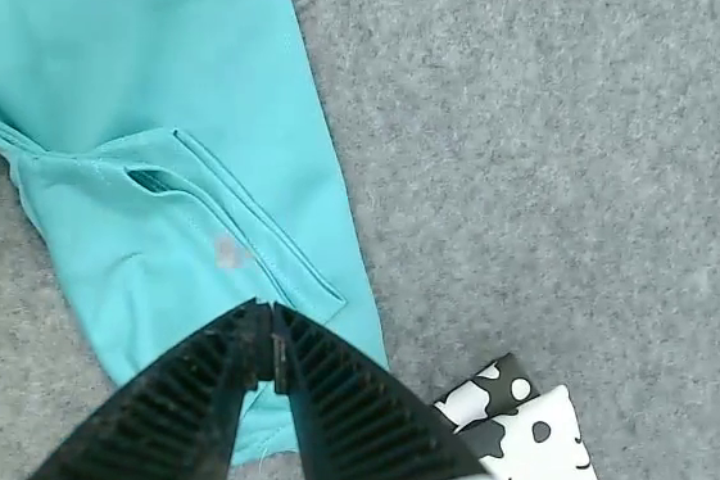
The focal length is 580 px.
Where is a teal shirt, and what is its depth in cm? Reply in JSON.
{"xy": [135, 75], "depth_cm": 22.7}
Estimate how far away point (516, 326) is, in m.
0.281
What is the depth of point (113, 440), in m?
0.090
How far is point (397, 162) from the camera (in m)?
0.252
